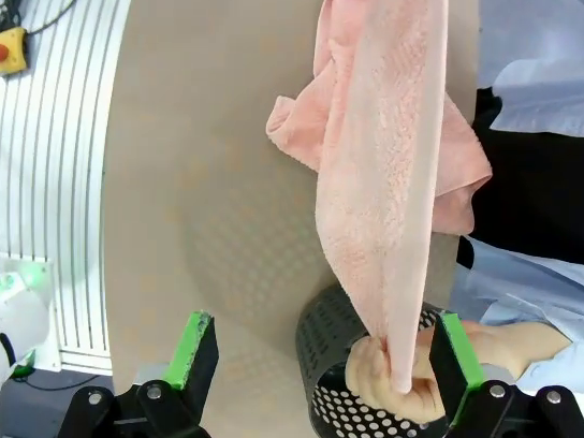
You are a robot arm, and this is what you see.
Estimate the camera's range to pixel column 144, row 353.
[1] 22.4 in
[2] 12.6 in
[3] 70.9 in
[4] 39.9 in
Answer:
[1]
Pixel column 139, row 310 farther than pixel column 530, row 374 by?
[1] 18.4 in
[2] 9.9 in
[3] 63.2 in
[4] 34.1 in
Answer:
[2]
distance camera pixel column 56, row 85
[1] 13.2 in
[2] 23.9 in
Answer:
[2]
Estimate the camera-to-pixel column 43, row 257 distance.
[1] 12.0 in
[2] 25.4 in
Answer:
[2]
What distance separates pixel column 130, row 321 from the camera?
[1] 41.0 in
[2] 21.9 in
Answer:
[2]
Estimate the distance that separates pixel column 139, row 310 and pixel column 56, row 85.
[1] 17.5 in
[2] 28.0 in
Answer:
[1]
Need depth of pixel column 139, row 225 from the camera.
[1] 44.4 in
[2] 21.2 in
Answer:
[2]
